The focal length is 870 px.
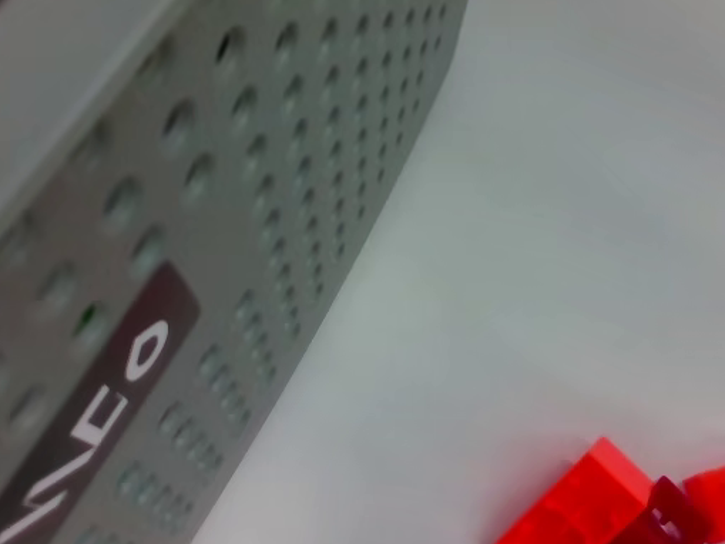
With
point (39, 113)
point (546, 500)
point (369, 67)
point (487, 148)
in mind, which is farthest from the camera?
point (487, 148)

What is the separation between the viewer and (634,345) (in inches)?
8.66

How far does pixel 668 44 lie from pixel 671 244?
0.210ft

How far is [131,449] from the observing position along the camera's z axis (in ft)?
0.404

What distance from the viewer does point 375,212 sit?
21.5cm

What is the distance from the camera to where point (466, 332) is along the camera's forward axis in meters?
0.220

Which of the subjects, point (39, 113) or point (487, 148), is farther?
point (487, 148)

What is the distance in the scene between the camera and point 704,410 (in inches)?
8.43

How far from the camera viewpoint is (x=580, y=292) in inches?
8.86

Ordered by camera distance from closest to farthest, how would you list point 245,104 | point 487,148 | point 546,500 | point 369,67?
1. point 245,104
2. point 369,67
3. point 546,500
4. point 487,148

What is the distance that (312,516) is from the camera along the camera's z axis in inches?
8.00

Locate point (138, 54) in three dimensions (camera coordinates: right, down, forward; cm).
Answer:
(-1.7, -1.6, 6.6)

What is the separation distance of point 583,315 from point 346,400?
0.065m

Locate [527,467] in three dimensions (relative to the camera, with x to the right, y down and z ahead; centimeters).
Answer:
(4.0, 4.7, 20.8)

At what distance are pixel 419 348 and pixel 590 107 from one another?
0.087 m

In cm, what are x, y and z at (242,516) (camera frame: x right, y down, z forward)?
(-2.8, 5.7, 20.3)

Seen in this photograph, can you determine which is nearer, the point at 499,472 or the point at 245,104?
the point at 245,104

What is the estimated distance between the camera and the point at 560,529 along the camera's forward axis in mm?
195

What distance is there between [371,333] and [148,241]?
127 millimetres

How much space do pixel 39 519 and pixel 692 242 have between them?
18.2 cm

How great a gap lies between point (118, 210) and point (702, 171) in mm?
193

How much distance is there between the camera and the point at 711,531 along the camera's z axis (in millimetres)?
198

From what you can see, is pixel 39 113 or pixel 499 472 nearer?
pixel 39 113
